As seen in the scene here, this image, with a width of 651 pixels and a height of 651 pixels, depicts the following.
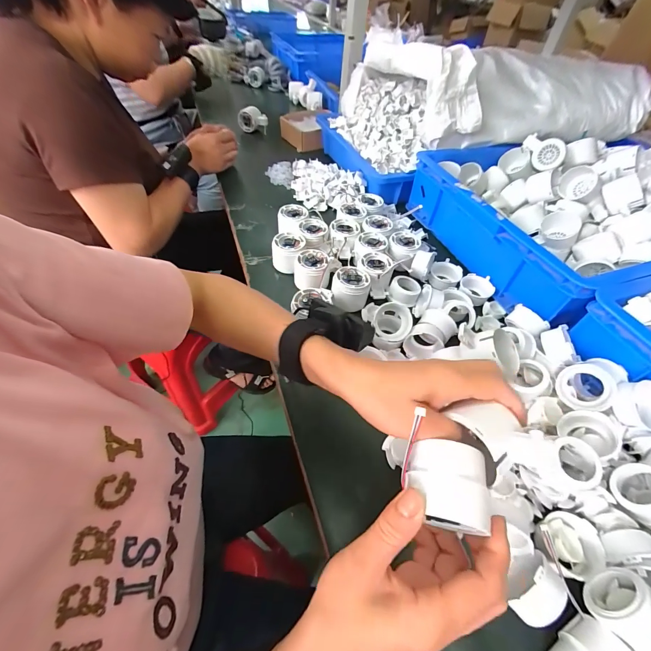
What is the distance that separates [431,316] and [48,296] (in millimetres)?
418

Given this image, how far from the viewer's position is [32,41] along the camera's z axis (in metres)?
0.459

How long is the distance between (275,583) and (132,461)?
404mm

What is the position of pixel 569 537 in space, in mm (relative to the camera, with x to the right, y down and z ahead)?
(243, 211, 316)

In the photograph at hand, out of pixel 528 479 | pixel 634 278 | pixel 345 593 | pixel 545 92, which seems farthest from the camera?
pixel 545 92

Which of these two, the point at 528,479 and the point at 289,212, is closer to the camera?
the point at 528,479

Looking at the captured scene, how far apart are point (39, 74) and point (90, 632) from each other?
2.166ft

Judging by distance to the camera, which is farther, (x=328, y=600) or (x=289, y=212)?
(x=289, y=212)

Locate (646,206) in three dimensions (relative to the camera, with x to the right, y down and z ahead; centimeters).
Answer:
(55.0, -20.4, 54.4)

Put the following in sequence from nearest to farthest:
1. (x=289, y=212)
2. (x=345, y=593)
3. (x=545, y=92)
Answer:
(x=345, y=593) < (x=289, y=212) < (x=545, y=92)

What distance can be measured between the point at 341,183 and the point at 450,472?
2.135ft

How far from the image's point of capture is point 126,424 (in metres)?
0.224

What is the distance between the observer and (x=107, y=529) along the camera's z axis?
7.75 inches

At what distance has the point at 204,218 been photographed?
34.61 inches

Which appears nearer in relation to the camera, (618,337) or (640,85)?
(618,337)

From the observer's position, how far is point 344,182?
703mm

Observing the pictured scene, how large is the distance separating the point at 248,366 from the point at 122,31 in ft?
2.413

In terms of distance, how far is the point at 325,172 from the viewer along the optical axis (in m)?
0.710

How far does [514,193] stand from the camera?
0.669m

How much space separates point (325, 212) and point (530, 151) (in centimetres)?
44.3

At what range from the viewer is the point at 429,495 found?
0.657 ft

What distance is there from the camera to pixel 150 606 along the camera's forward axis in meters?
0.203

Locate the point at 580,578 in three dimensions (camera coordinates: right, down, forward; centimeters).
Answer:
(23.0, 22.8, 28.6)
